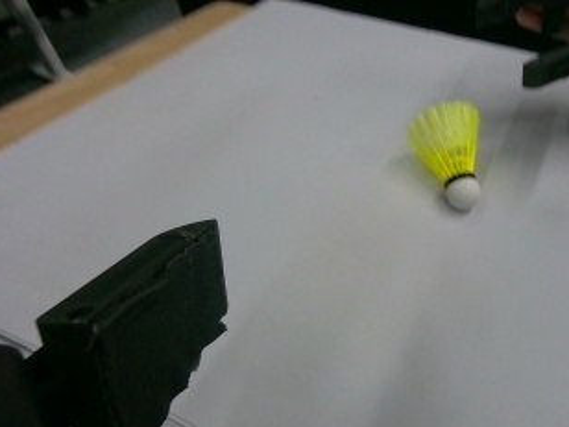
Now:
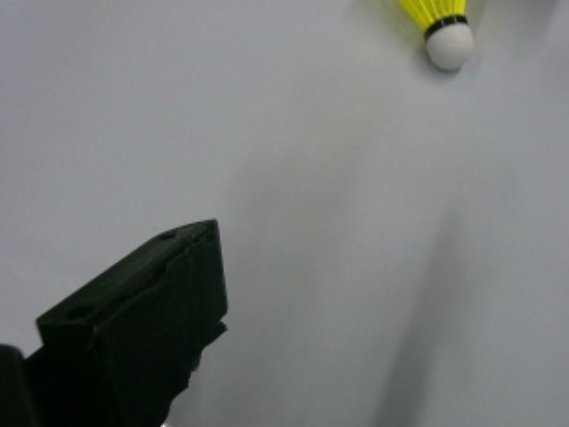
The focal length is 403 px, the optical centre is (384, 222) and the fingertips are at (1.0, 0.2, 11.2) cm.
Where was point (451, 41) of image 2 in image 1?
[464, 189]
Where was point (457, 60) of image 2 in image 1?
[467, 202]
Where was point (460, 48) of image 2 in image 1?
[470, 194]
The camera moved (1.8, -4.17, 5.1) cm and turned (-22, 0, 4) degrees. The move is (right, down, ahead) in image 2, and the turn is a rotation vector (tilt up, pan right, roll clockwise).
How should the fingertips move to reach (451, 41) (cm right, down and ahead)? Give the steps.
In image 1: (464, 189)
Lens distortion: small
Corrected for the turn = (464, 189) rotated by (22, 0, -4) degrees = (465, 13)
Disparity in y = 13 − 41 = -28 px
Pixels from centre = 13 − 222 = -209 px
Depth = (focal length × move down − pixels from centre × move ahead) ÷ disparity = (403 × (-4.17) − (-209) × 5.1) ÷ (-28) = (-1680.51 − (-1065.9)) ÷ (-28) = -614.61 ÷ (-28) = 22.0 cm
Right of the camera = (x − centre x) × depth ÷ focal length = (451 − 384) × 22.0 ÷ 403 = 3.7 cm
Down from the camera = (y − centre y) × depth ÷ focal length = (41 − 222) × 22.0 ÷ 403 = -9.9 cm
From the fingertips = (right, down, depth) − fingertips = (3.7, -9.9, 22.0) − (1.0, 0.2, 11.2) = (2.7, -10.1, 10.8) cm
Is that point where the fingertips would close? no
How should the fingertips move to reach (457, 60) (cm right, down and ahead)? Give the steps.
In image 1: (467, 202)
Lens distortion: small
Corrected for the turn = (467, 202) rotated by (22, 0, -4) degrees = (468, 29)
Disparity in y = 29 − 60 = -31 px
Pixels from centre = 29 − 222 = -193 px
Depth = (focal length × move down − pixels from centre × move ahead) ÷ disparity = (403 × (-4.17) − (-193) × 5.1) ÷ (-31) = (-1680.51 − (-984.3)) ÷ (-31) = -696.21 ÷ (-31) = 22.5 cm
Right of the camera = (x − centre x) × depth ÷ focal length = (457 − 384) × 22.5 ÷ 403 = 4.1 cm
Down from the camera = (y − centre y) × depth ÷ focal length = (60 − 222) × 22.5 ÷ 403 = -9.0 cm
From the fingertips = (right, down, depth) − fingertips = (4.1, -9.0, 22.5) − (1.0, 0.2, 11.2) = (3.1, -9.2, 11.3) cm
Is that point where the fingertips would close? no
